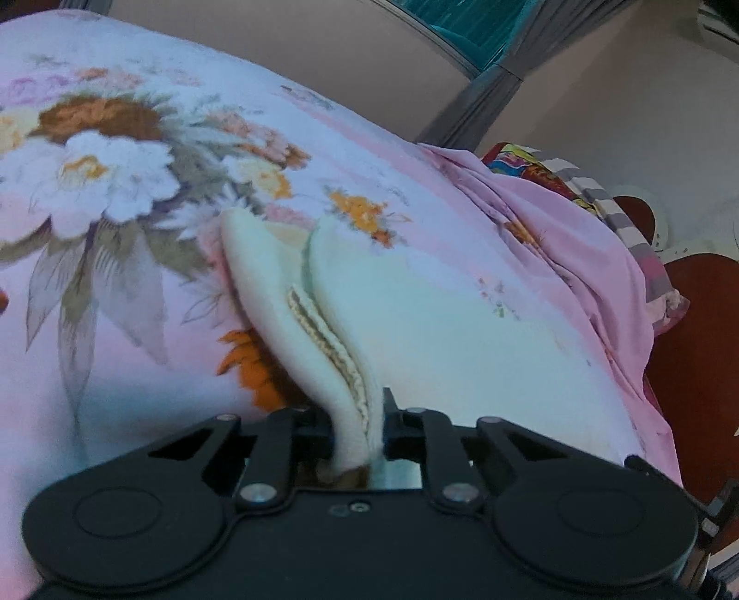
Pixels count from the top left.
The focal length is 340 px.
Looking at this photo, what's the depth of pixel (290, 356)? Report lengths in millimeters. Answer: 136 mm
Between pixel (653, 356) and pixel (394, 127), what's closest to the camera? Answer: pixel (653, 356)
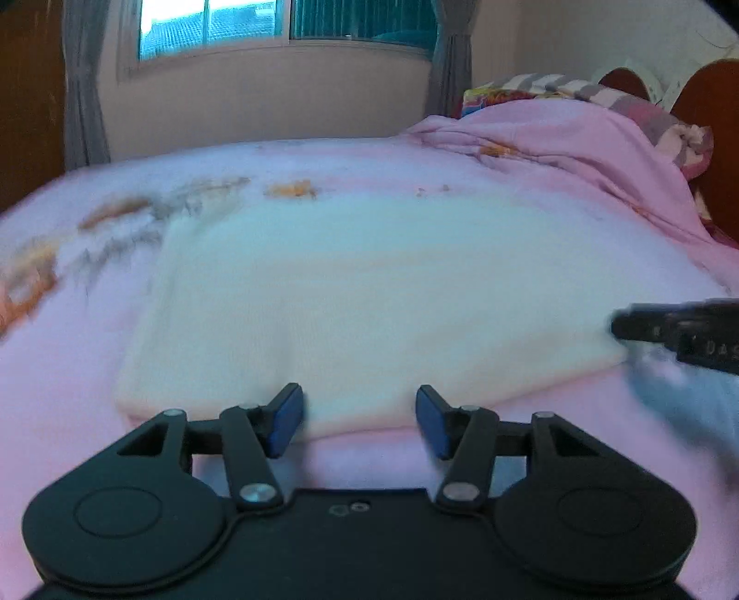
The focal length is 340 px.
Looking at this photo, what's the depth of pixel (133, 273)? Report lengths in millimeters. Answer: 234 mm
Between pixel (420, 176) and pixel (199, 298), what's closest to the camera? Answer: pixel (199, 298)
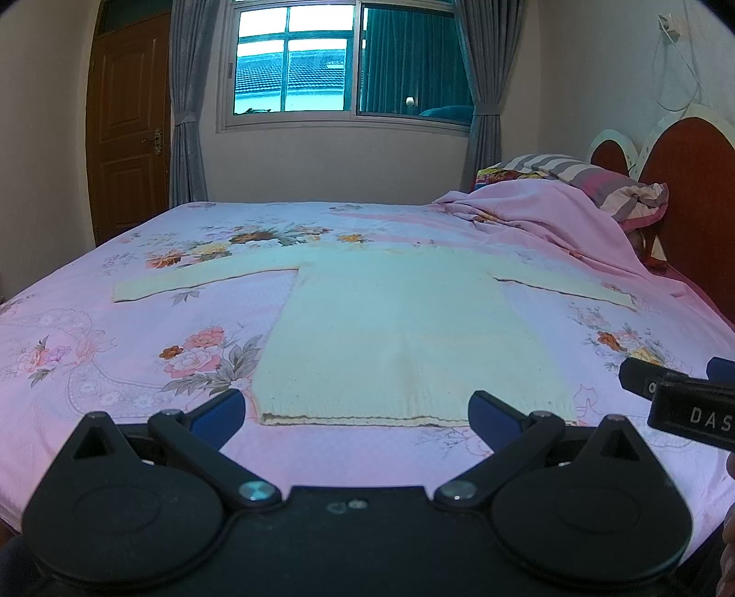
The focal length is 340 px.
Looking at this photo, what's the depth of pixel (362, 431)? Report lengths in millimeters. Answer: 295 mm
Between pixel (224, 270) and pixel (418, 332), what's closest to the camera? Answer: pixel (418, 332)
